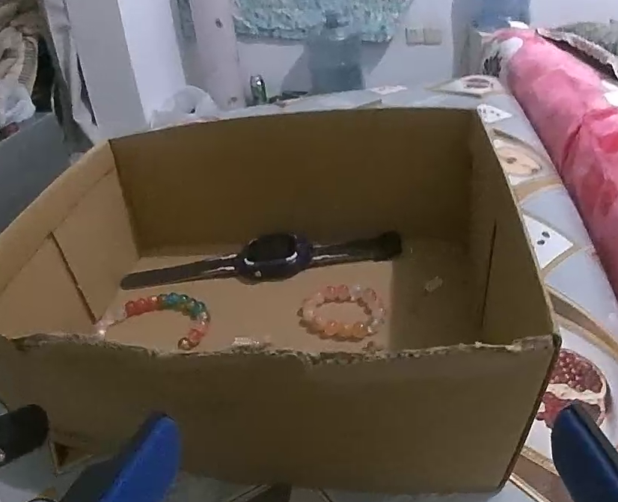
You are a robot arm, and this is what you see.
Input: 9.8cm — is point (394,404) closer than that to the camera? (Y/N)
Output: N.
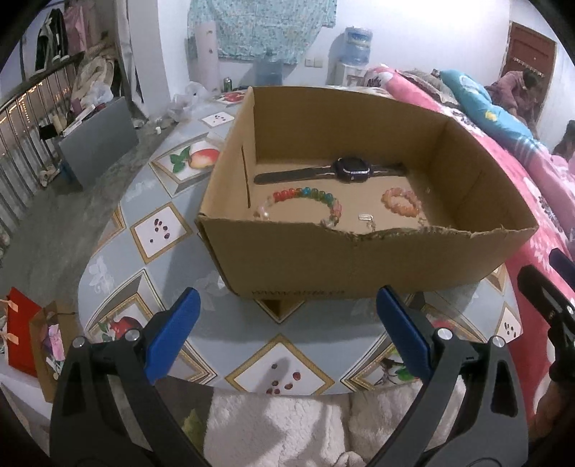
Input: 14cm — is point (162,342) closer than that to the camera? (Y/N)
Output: Y.
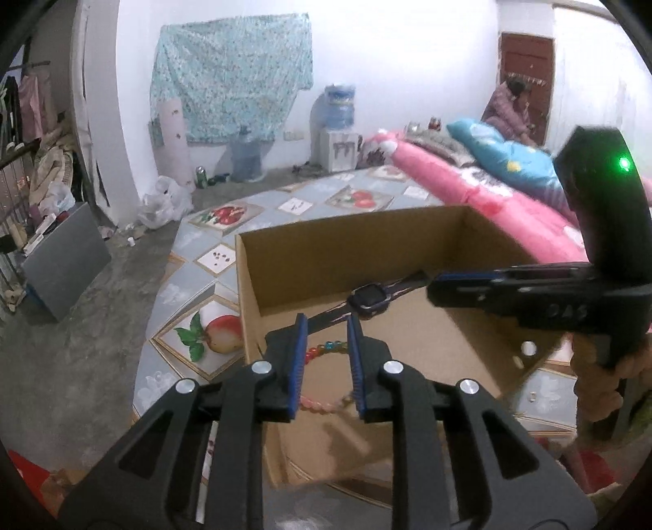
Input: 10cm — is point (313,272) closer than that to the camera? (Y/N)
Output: N.
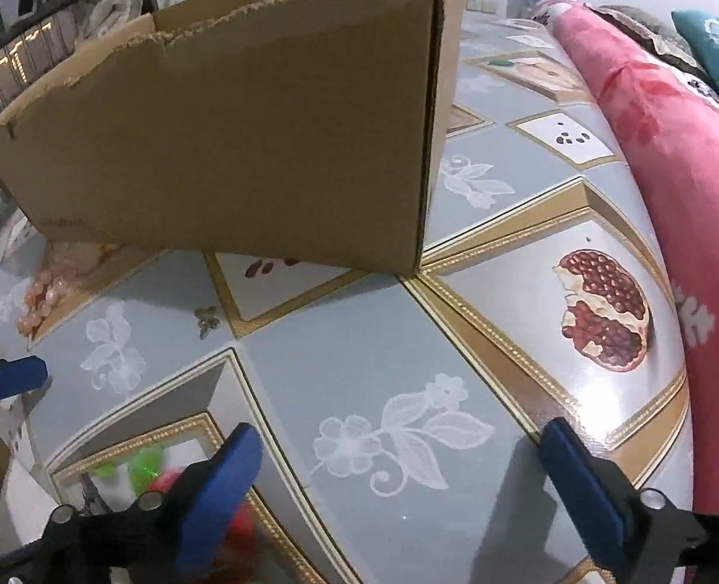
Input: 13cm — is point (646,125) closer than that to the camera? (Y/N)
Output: N.
